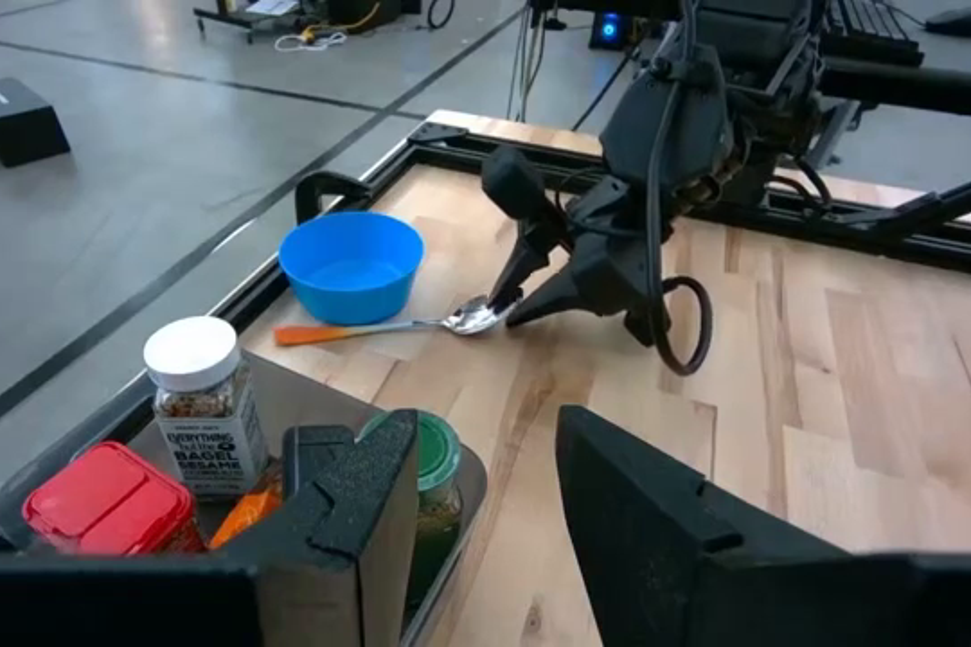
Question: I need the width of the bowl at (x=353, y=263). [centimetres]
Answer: 11.3

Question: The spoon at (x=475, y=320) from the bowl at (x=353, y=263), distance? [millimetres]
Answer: 131

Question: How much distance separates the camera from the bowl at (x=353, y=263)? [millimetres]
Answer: 529

